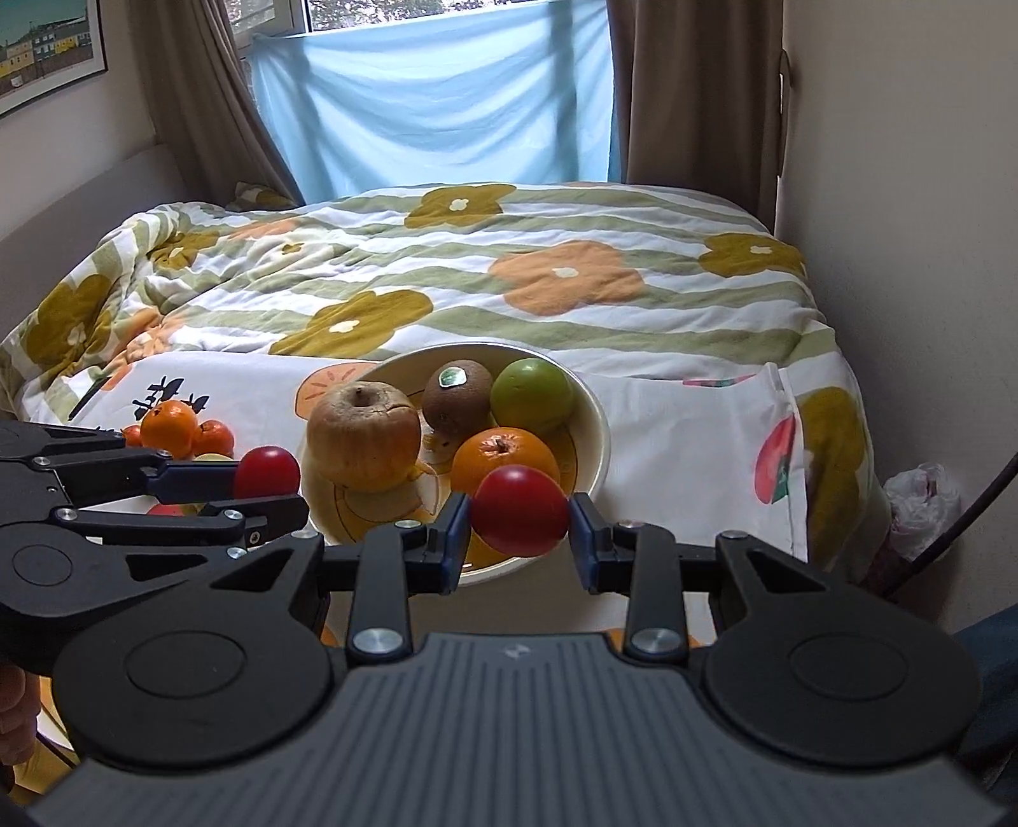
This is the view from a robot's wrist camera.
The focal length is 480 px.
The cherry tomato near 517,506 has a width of 0.029 m.
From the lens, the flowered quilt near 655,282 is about 0.830 m away.
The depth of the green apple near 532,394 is 0.296 m.
